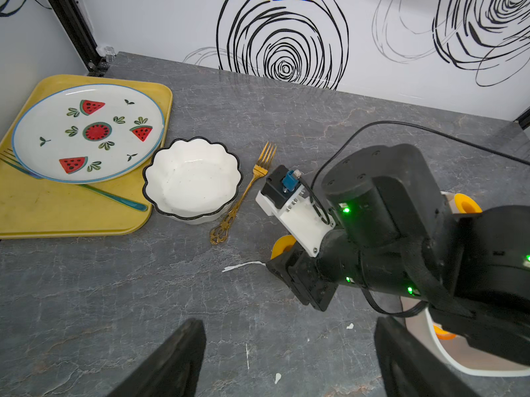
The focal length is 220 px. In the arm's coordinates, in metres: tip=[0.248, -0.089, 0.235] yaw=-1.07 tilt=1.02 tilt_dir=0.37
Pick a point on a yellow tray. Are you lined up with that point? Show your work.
Yellow tray: pixel (41, 212)
Going straight down, the gripper lands at: (253, 337)
Offset right in the picture ≈ -0.304 m
Offset up in the picture ≈ 0.142 m
Picture right, in the arm's axes = (cos(yaw), sin(yaw)) = (cos(-1.07), sin(-1.07)) = (0.480, -0.877)
Picture up, in the arm's axes = (-sin(yaw), cos(yaw)) = (0.877, 0.480)
Move = offset right · picture right + offset up · picture up = -0.304 · (0.480, -0.877) + 0.142 · (0.877, 0.480) = (-0.021, 0.335) m
Target = tip + move = (0.248, -0.089) + (-0.021, 0.335) = (0.227, 0.246) m
Distance to move = √((-0.021)² + 0.335²) = 0.336 m
Lined up (within 0.02 m)? 0.336 ≥ 0.02, so no
